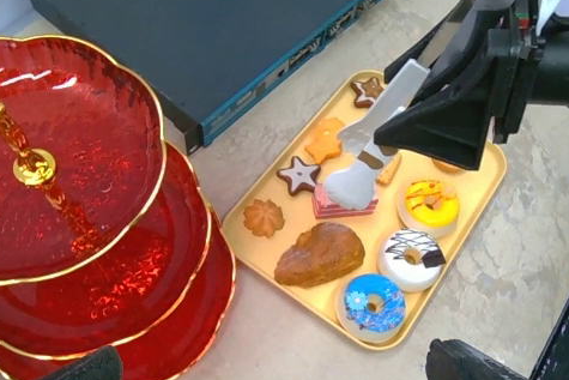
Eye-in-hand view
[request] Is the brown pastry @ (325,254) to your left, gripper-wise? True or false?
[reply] false
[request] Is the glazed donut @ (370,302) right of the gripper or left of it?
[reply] right
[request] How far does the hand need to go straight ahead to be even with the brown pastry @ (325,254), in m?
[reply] around 0.279 m
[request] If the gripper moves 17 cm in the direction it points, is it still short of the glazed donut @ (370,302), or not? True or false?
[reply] true
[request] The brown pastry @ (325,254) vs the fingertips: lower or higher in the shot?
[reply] higher
